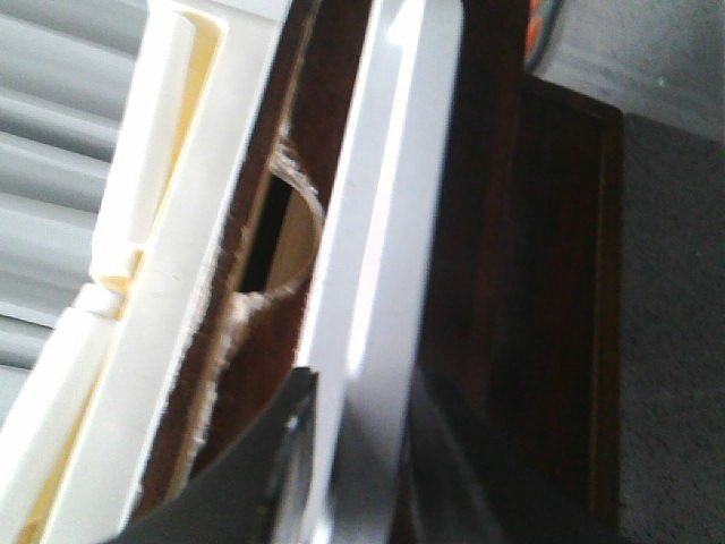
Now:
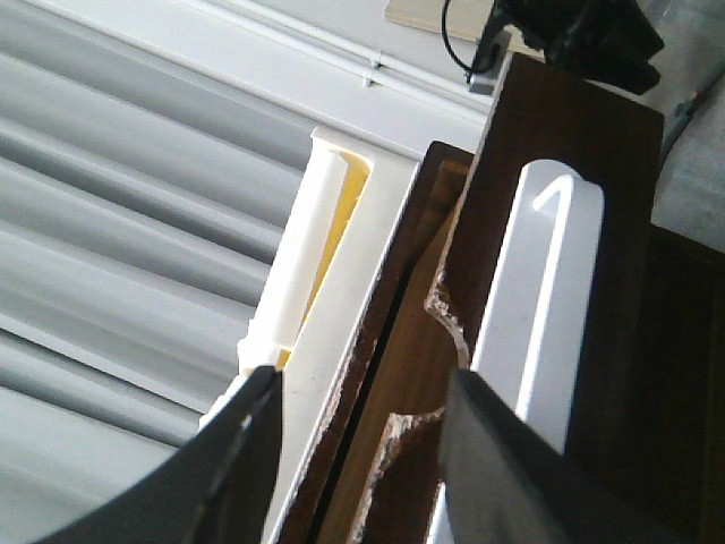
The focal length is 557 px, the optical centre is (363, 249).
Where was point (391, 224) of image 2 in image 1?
[254, 96]
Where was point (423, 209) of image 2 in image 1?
[289, 75]
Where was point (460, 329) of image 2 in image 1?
[313, 189]
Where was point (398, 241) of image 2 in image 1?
[263, 114]
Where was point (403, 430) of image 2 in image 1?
[252, 311]
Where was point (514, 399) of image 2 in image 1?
[376, 259]
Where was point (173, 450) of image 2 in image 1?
hidden
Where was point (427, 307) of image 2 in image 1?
[271, 167]
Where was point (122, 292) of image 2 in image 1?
out of view
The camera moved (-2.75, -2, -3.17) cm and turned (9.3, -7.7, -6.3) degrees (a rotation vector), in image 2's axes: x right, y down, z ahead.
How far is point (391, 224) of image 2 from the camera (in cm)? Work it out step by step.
Match in image 1: (254, 96)
Lens distortion: small
Corrected for the turn = (254, 96) rotated by (-9.3, 7.7, 6.3) degrees = (344, 185)
Parallax in x = 344 - 391 = -47 px
Pixels from centre = 344 - 363 = -19 px
Depth = (focal length * move right - pixels from centre * move ahead) / parallax = (557 * (-2.75) - (-19) * (-3.17)) / (-47) = (-1531.75 - 60.23) / (-47) = -1591.98 / (-47) = 33.9 cm
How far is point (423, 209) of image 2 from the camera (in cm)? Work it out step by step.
Match in image 1: (289, 75)
Lens distortion: small
Corrected for the turn = (289, 75) rotated by (-9.3, 7.7, 6.3) degrees = (379, 168)
Parallax in x = 379 - 423 = -44 px
Pixels from centre = 379 - 363 = 16 px
Depth = (focal length * move right - pixels from centre * move ahead) / parallax = (557 * (-2.75) - 16 * (-3.17)) / (-44) = (-1531.75 - (-50.72)) / (-44) = -1481.03 / (-44) = 33.7 cm
